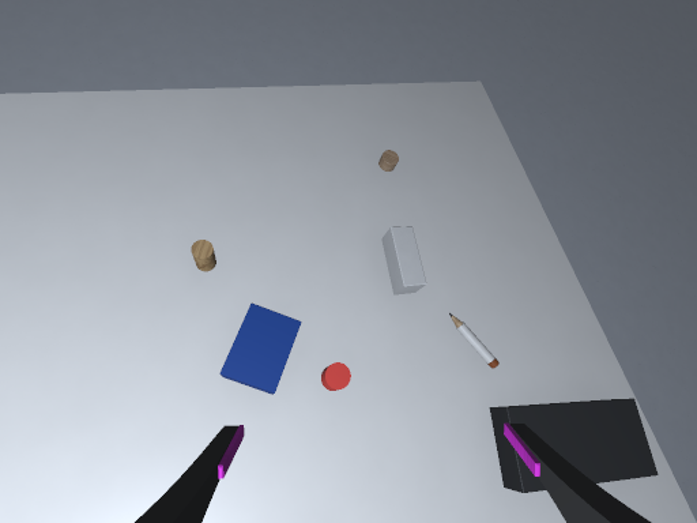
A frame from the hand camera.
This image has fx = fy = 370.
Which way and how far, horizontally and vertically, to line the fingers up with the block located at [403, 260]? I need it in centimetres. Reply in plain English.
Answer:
Approximately 6.5 centimetres right and 3.1 centimetres up.
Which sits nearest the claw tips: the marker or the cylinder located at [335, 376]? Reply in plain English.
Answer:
That's the cylinder.
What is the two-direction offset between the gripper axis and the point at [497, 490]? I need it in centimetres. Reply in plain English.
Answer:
17.6 centimetres right and 24.9 centimetres down, roughly.
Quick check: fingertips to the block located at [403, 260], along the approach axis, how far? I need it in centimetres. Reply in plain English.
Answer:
Close to 35.9 centimetres.
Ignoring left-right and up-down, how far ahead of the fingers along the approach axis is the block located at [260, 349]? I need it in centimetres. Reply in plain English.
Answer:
I'd say 25.9 centimetres.
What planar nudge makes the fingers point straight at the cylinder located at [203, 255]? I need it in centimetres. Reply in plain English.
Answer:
Needs 18.1 centimetres left and 4.4 centimetres up to point at the cylinder located at [203, 255].
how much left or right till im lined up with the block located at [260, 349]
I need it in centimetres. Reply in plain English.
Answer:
Just about 10.8 centimetres left.
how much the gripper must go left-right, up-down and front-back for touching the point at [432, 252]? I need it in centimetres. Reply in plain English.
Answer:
Roughly 11.8 centimetres right, 3.7 centimetres up and 42.5 centimetres forward.
